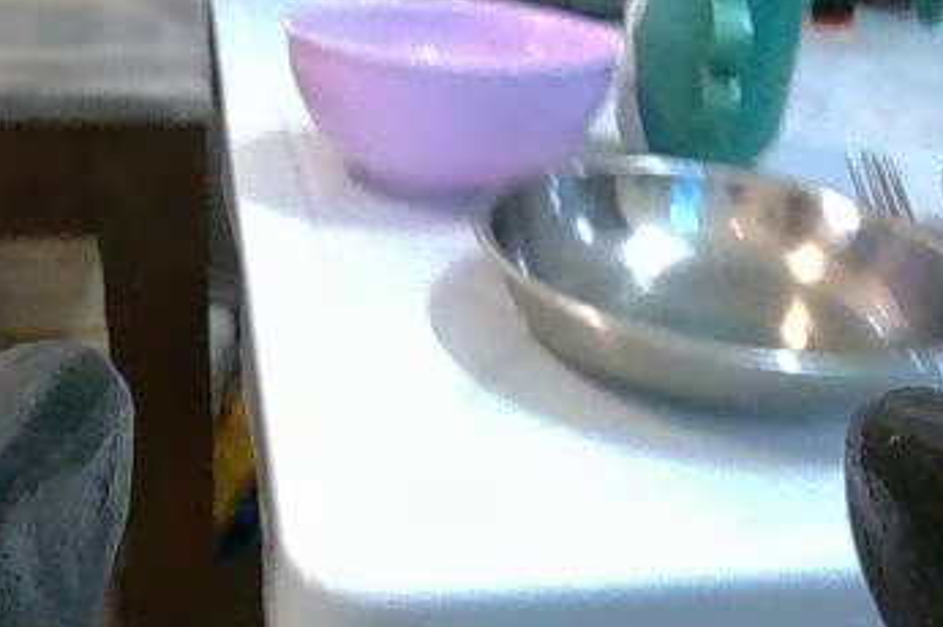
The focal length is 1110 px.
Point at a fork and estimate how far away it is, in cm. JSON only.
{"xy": [878, 178], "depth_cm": 53.2}
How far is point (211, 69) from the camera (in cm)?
63.3
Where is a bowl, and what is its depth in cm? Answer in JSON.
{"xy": [442, 91], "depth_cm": 40.6}
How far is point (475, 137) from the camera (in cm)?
42.0
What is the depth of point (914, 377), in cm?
28.8
